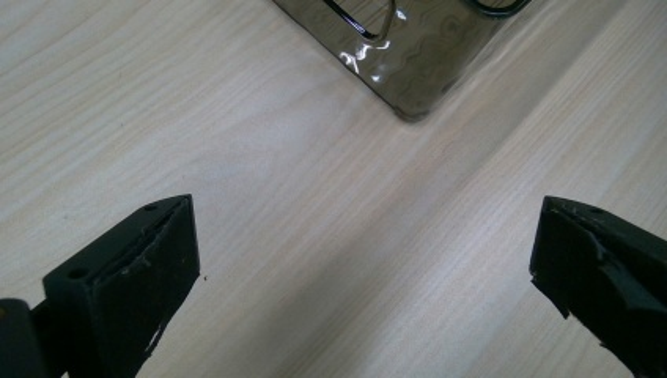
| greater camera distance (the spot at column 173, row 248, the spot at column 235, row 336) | the spot at column 235, row 336 |
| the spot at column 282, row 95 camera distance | 0.172 metres |
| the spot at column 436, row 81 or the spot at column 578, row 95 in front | the spot at column 436, row 81 |
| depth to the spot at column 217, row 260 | 0.149 metres |
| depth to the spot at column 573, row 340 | 0.154 metres |
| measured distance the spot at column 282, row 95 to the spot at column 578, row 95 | 0.163 metres |
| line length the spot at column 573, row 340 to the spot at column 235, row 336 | 0.151 metres |
